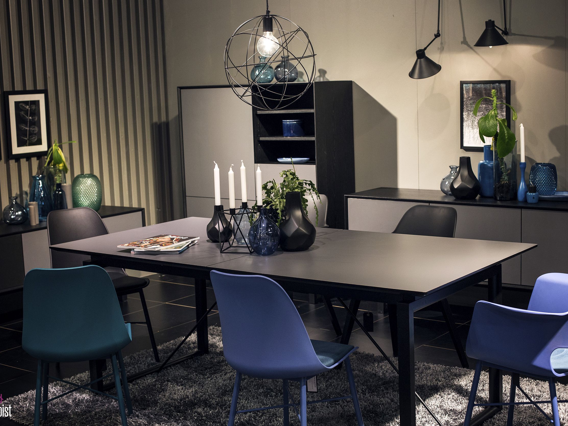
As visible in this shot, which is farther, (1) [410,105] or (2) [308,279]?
(1) [410,105]

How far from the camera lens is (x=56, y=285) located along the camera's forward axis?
9.60 ft

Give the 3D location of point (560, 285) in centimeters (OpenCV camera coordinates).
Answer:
(117, 31, 288)

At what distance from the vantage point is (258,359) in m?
2.64

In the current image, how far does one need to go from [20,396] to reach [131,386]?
0.58 m

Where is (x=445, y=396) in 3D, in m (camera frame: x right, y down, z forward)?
(0.82, 0.93, 3.44)

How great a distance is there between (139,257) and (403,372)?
1455 mm

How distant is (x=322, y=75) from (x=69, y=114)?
226cm

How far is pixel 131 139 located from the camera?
663 centimetres

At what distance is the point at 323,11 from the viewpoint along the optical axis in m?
6.01

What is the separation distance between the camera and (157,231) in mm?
4079

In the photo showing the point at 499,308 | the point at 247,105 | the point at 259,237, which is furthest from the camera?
the point at 247,105

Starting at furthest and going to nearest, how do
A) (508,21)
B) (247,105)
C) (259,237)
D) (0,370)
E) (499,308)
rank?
(247,105)
(508,21)
(0,370)
(259,237)
(499,308)

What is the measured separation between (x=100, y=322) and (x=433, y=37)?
12.0 ft

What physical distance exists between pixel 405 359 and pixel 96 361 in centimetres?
177

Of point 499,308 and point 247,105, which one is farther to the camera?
point 247,105

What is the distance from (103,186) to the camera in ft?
21.0

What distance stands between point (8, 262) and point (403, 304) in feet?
11.3

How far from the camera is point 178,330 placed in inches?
191

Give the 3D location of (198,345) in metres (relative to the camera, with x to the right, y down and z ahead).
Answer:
(-0.54, 0.84, 4.31)

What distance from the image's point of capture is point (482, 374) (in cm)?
369

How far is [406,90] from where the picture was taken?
5.63 m

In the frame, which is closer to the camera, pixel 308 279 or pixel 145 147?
pixel 308 279
